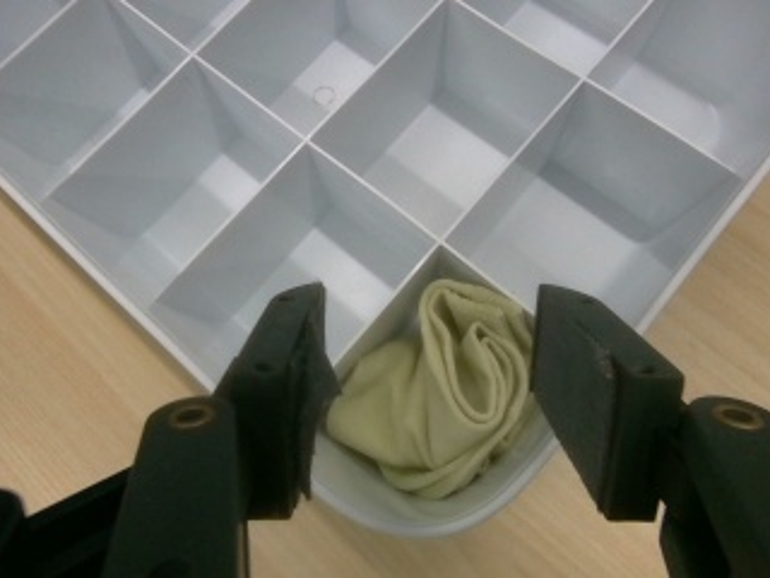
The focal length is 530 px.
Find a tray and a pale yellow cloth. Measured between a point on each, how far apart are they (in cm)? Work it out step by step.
Tray: at (253, 148), depth: about 25.0 cm
Pale yellow cloth: at (434, 403), depth: about 16.4 cm
Gap in the image plane: about 12.9 cm
Depth gap = 25.0 - 16.4 = 8.6 cm
Straight-line distance = sqrt(gap in the image plane^2 + depth gap^2) = sqrt(12.9^2 + 8.6^2) = 15.5 cm
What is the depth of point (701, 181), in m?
0.179
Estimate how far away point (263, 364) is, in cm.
7.5
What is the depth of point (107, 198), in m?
0.217
